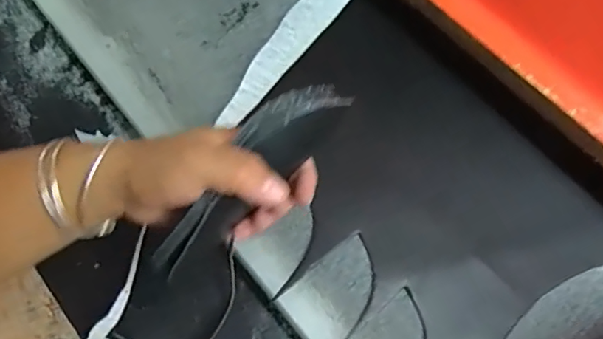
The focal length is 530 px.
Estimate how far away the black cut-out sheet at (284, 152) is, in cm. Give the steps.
Edge pixels: (151, 267), (333, 86)
Real size ≈ 16.4 cm
Apparent size = √((333 − 151)² + (267 − 86)²) = 257 px
Depth = focal length × real size / apparent size = 530 × 16.4 / 257 = 33.8 cm
